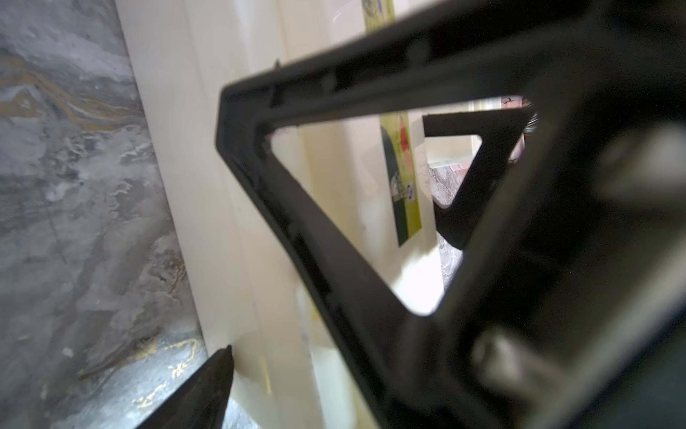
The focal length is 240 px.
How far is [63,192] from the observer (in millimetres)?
89

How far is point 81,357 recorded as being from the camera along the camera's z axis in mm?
90

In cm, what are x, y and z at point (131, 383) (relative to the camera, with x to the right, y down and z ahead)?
(-8.5, 6.3, 10.0)

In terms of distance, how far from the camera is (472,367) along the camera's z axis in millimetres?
38

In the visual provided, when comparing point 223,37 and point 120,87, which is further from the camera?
point 120,87

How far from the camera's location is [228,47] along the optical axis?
0.063 meters

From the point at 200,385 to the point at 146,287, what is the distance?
2.19 inches

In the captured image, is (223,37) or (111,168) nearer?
(223,37)

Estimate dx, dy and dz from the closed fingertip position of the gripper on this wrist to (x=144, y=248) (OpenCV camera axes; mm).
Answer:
(-84, -38, 10)

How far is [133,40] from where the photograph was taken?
0.324 feet

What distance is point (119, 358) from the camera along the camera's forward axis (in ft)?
0.319

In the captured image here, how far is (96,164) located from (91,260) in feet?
0.115

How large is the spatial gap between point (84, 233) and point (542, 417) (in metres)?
0.140

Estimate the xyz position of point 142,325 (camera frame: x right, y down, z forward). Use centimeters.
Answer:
(-8.4, 4.3, 10.4)

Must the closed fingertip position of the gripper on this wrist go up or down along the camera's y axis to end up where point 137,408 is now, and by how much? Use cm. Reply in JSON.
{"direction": "down", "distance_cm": 2.4}

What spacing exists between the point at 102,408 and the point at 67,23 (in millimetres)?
140

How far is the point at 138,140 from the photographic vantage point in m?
0.106

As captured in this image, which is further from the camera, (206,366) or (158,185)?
(158,185)

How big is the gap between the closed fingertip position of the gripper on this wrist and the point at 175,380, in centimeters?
7.9

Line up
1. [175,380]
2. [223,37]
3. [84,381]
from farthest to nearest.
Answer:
[175,380] → [84,381] → [223,37]

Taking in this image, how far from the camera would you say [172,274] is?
0.370 ft

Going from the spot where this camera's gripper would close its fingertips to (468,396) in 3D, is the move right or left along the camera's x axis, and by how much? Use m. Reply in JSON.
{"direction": "right", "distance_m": 0.020}

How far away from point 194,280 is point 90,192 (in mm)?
51

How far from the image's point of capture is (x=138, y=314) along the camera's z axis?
10.3 cm

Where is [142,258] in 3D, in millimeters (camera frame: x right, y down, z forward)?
(-85, 16, 105)

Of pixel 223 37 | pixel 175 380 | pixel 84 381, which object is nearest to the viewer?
pixel 223 37

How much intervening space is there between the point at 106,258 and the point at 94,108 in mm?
56
